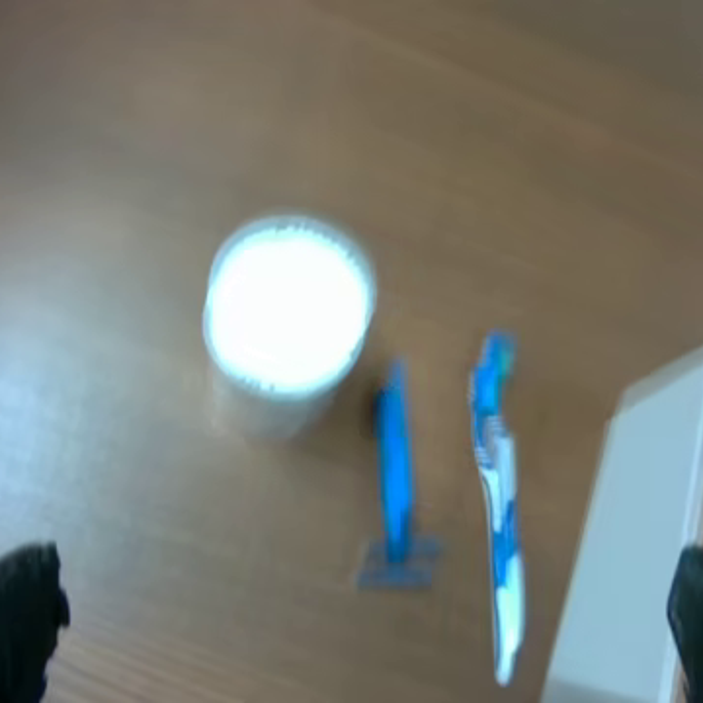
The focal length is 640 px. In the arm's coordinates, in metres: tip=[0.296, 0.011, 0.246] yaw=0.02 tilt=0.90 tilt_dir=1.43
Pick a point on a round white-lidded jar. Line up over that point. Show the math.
Round white-lidded jar: pixel (293, 289)
Where the gripper would land: (267, 622)
Offset right in the picture: about -0.002 m
Offset up in the picture: about 0.153 m
Picture right, in the arm's axes = (cos(yaw), sin(yaw)) = (cos(0.02), sin(0.02)) = (1.000, 0.020)
Picture up, in the arm's axes = (-sin(yaw), cos(yaw)) = (-0.020, 1.000)
Move = offset right * picture right + offset up * picture up = -0.002 * (1.000, 0.020) + 0.153 * (-0.020, 1.000) = (-0.005, 0.153) m
Target = tip + move = (0.296, 0.011) + (-0.005, 0.153) = (0.291, 0.164) m
Distance to move = sqrt((-0.005)^2 + 0.153^2) = 0.153 m
Lined up before moving (within 0.02 m)? 0.153 >= 0.02, so no
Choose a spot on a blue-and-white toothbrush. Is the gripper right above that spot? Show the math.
Blue-and-white toothbrush: pixel (493, 440)
Where the gripper would land: (267, 622)
Offset right in the picture: about 0.131 m
Offset up in the picture: about 0.106 m
Picture right, in the arm's axes = (cos(yaw), sin(yaw)) = (cos(0.02), sin(0.02)) = (1.000, 0.020)
Picture up, in the arm's axes = (-sin(yaw), cos(yaw)) = (-0.020, 1.000)
Move = offset right * picture right + offset up * picture up = 0.131 * (1.000, 0.020) + 0.106 * (-0.020, 1.000) = (0.129, 0.109) m
Target = tip + move = (0.296, 0.011) + (0.129, 0.109) = (0.425, 0.120) m
Distance to move = sqrt(0.129^2 + 0.109^2) = 0.169 m
Lined up (within 0.02 m)? 0.169 >= 0.02, so no
